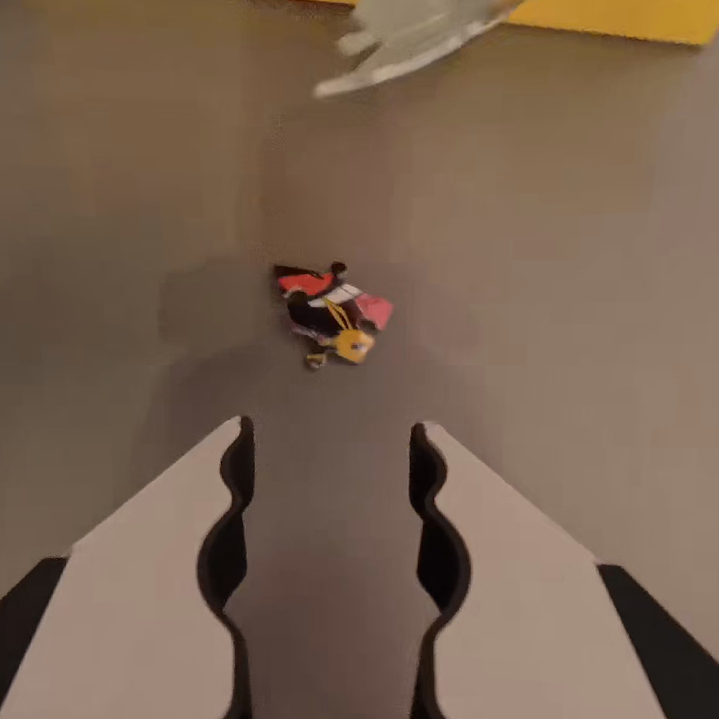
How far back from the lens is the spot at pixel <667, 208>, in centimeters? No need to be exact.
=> 24 cm
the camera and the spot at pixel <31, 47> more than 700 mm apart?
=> Nope
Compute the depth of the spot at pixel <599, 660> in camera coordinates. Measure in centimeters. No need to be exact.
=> 7 cm
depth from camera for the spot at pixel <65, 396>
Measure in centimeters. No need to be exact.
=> 20 cm
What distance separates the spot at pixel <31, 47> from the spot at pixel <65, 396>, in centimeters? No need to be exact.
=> 15 cm
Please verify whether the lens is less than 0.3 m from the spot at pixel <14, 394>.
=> Yep
